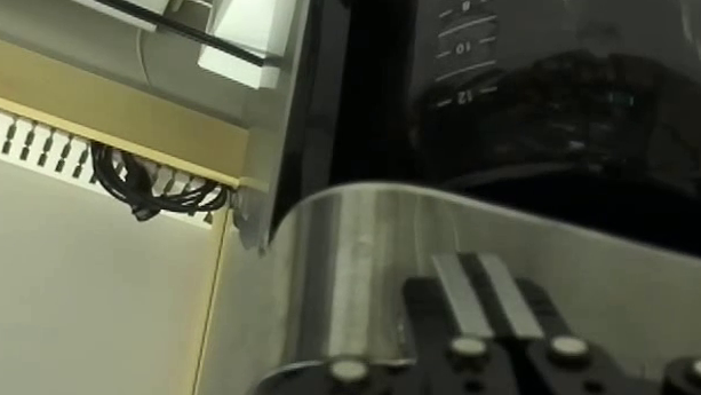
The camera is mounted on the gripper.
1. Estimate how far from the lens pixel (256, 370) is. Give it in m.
0.179
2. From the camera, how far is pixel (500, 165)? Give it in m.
0.260
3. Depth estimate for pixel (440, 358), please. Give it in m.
0.129
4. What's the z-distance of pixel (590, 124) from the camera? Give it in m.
0.258
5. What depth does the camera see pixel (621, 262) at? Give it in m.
0.194
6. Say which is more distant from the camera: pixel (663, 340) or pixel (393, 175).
pixel (393, 175)
